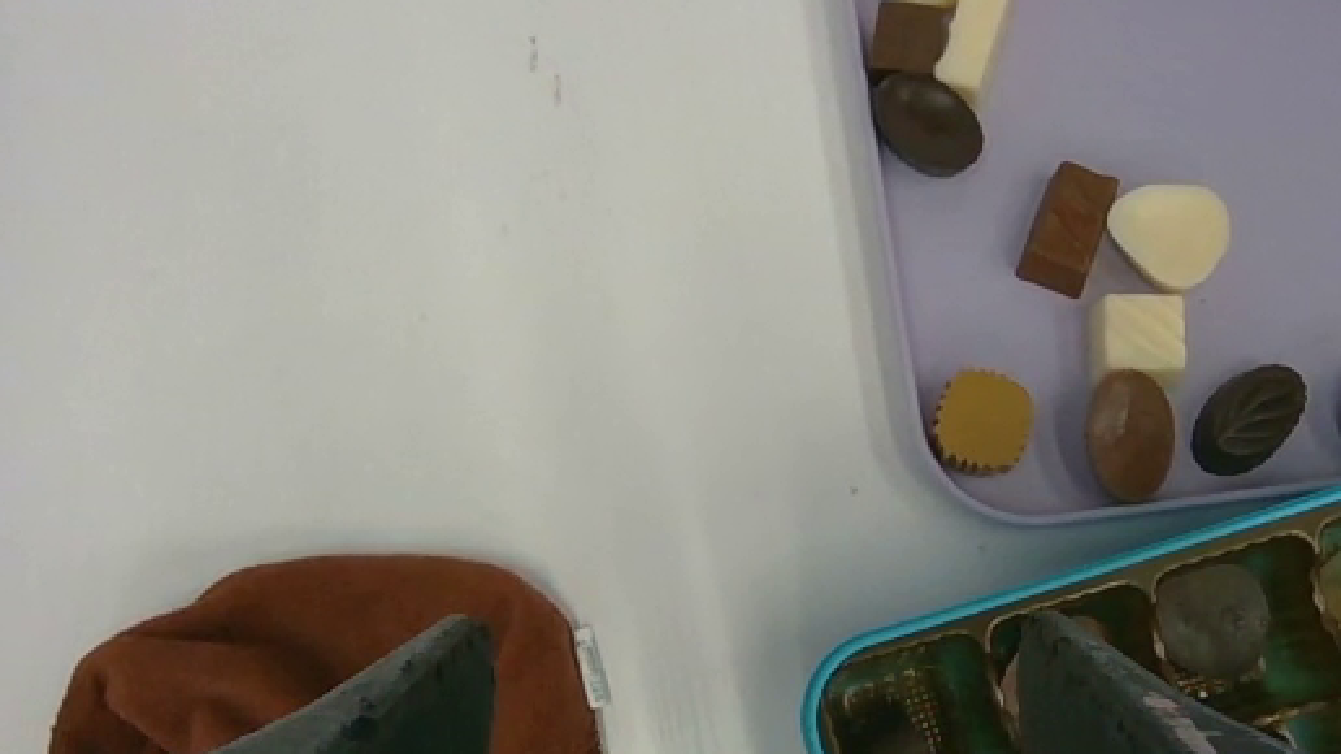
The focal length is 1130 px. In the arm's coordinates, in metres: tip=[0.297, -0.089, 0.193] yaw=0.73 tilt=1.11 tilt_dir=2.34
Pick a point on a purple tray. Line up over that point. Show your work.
Purple tray: at (1295, 50)
Spot straight below the gripper: (796, 690)
Gap right in the picture ≈ 0.157 m
Gap up in the picture ≈ 0.200 m
Picture right, in the arm's axes = (cos(yaw), sin(yaw)) = (cos(0.73), sin(0.73)) = (0.745, 0.667)
Picture up, in the arm's axes = (-sin(yaw), cos(yaw)) = (-0.667, 0.745)
Move = gap right * picture right + gap up * picture up = 0.157 * (0.745, 0.667) + 0.200 * (-0.667, 0.745) = (-0.016, 0.254) m
New position = tip + move = (0.297, -0.089) + (-0.016, 0.254) = (0.281, 0.165) m
Distance to move = sqrt((-0.016)^2 + 0.254^2) = 0.255 m
Already lined up (within 0.02 m)? 0.255 >= 0.02, so no
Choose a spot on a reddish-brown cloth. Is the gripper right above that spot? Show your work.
Reddish-brown cloth: at (209, 672)
Spot straight below the gripper: (796, 690)
Gap right in the picture ≈ -0.162 m
Gap up in the picture ≈ 0.008 m
Picture right, in the arm's axes = (cos(yaw), sin(yaw)) = (cos(0.73), sin(0.73)) = (0.745, 0.667)
Picture up, in the arm's axes = (-sin(yaw), cos(yaw)) = (-0.667, 0.745)
Move = gap right * picture right + gap up * picture up = -0.162 * (0.745, 0.667) + 0.008 * (-0.667, 0.745) = (-0.126, -0.102) m
New position = tip + move = (0.297, -0.089) + (-0.126, -0.102) = (0.171, -0.191) m
Distance to move = sqrt((-0.126)^2 + (-0.102)^2) = 0.162 m
Lined up (within 0.02 m)? 0.162 >= 0.02, so no
